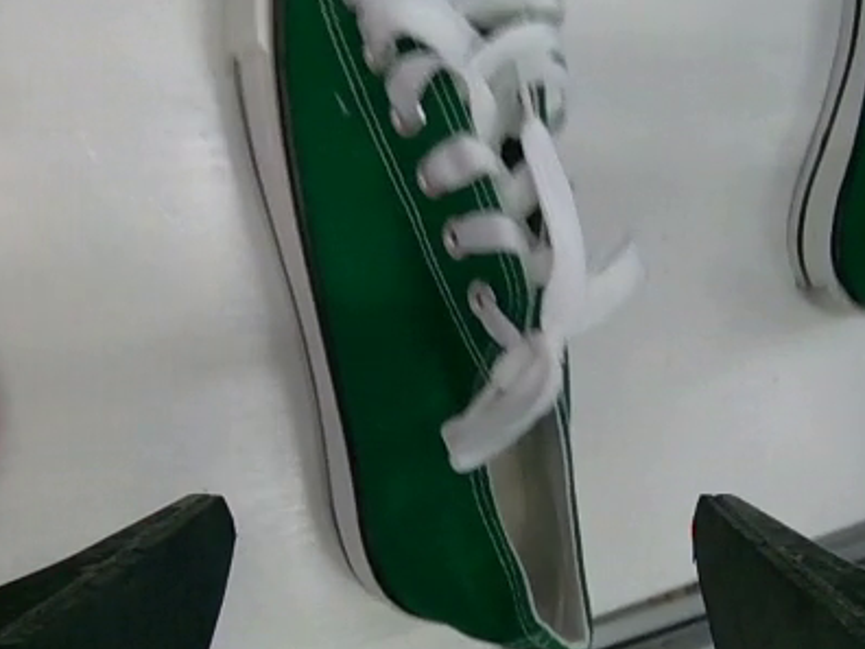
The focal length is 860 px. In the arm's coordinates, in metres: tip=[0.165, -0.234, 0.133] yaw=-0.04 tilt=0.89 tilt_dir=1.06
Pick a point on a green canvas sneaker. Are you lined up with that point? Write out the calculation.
Green canvas sneaker: pixel (392, 14)
Going straight down, the gripper lands at: (266, 427)
Offset right in the image ~ 0.018 m
Offset up in the image ~ 0.106 m
Image right, in the arm's axes = (cos(yaw), sin(yaw)) = (cos(-0.04), sin(-0.04)) = (0.999, -0.040)
Image up, in the arm's axes = (-sin(yaw), cos(yaw)) = (0.040, 0.999)
Move = offset right * image right + offset up * image up = 0.018 * (0.999, -0.040) + 0.106 * (0.040, 0.999) = (0.022, 0.105) m
New position = tip + move = (0.165, -0.234) + (0.022, 0.105) = (0.187, -0.129) m
Distance to move = sqrt(0.022**2 + 0.105**2) = 0.107 m
Lined up (within 0.02 m)? 0.107 >= 0.02, so no
